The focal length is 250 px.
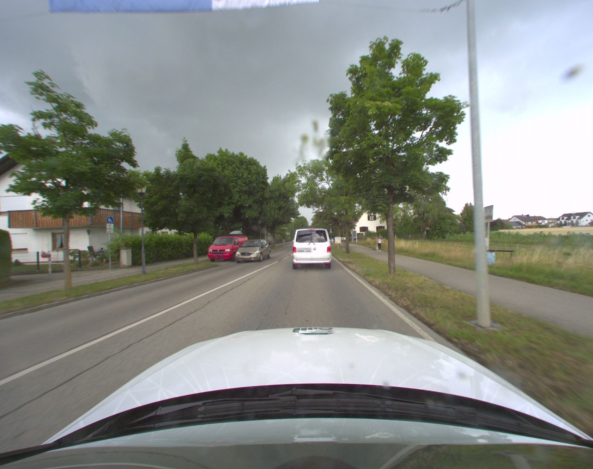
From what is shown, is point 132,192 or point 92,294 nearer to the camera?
point 92,294

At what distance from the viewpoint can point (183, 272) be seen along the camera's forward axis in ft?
40.8

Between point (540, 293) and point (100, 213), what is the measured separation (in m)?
13.7

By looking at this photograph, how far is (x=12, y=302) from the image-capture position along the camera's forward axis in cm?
718

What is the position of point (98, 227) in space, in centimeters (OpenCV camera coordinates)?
(-1422, -53, 1855)

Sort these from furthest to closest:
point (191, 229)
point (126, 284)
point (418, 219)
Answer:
point (418, 219) > point (191, 229) > point (126, 284)

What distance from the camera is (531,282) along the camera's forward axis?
7236 millimetres

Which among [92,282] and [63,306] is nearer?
[63,306]

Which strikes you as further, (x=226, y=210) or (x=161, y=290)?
(x=226, y=210)

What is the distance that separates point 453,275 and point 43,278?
19.2 m

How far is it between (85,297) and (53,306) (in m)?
0.84

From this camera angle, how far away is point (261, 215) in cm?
3873

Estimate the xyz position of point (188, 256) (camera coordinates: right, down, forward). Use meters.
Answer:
(-9.40, 1.87, 22.02)

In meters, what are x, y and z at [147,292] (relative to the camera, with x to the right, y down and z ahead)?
(-4.80, 1.86, 8.24)

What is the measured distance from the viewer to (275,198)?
32843mm

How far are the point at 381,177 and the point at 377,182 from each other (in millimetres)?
231

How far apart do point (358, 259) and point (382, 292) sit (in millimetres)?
9412

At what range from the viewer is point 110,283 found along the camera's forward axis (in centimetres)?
1000

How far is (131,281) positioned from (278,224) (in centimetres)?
3288

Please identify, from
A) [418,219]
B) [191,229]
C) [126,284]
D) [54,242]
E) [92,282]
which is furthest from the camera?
[418,219]

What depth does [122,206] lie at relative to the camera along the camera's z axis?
387 inches

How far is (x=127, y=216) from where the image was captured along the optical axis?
66.9ft

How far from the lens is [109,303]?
6942 mm
